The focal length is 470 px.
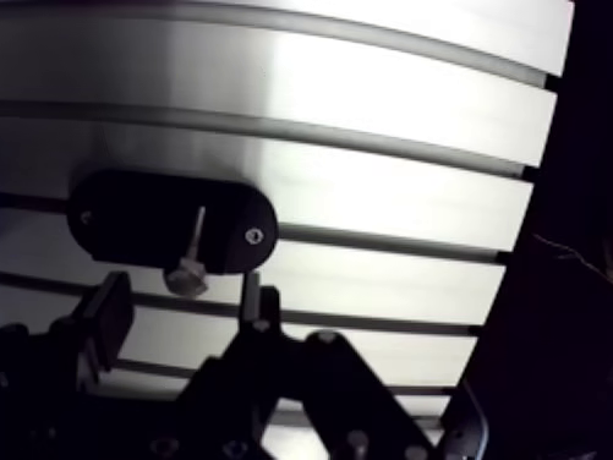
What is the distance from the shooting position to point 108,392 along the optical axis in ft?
0.873

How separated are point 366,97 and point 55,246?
17.5 centimetres

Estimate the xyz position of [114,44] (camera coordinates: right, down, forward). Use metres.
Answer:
(-0.084, -0.084, 0.185)

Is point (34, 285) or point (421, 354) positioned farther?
point (421, 354)

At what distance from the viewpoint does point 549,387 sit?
167.8 cm

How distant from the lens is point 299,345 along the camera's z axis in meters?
0.128

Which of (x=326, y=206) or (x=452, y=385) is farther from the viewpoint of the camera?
(x=452, y=385)

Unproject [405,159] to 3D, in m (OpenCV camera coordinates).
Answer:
(0.047, -0.034, 0.220)

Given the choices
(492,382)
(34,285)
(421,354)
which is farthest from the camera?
(492,382)

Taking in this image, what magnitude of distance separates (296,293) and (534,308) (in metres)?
1.514

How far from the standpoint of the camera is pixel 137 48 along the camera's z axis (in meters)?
0.187

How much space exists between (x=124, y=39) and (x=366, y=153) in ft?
0.403

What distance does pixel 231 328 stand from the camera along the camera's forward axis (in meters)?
0.252

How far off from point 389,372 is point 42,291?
0.694 ft

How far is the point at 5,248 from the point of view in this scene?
0.221 m

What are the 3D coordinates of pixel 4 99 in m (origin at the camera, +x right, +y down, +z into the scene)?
(-0.146, -0.065, 0.188)

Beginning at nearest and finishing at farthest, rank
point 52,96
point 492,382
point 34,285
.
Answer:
point 52,96, point 34,285, point 492,382

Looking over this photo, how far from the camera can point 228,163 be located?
21.3 cm

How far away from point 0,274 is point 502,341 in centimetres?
162.6

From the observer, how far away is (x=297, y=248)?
235 mm

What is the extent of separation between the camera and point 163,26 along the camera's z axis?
18.5 cm

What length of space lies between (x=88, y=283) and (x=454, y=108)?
0.208 meters

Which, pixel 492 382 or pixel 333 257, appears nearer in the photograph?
pixel 333 257
